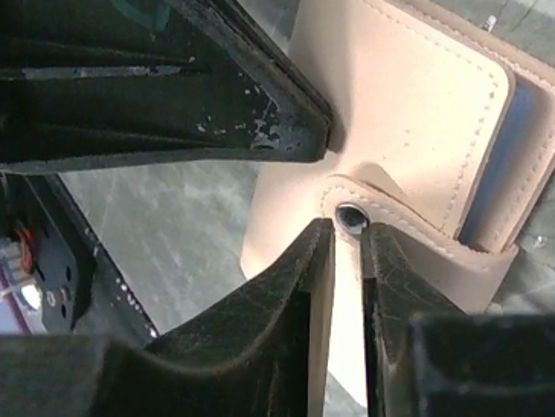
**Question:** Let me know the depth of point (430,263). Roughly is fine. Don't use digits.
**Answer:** fourteen centimetres

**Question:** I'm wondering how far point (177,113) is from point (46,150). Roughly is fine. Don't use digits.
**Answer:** three centimetres

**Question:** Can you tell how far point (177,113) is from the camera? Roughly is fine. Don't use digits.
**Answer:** fifteen centimetres

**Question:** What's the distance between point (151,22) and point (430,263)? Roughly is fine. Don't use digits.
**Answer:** eight centimetres

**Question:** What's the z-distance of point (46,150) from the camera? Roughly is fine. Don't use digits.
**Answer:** fifteen centimetres

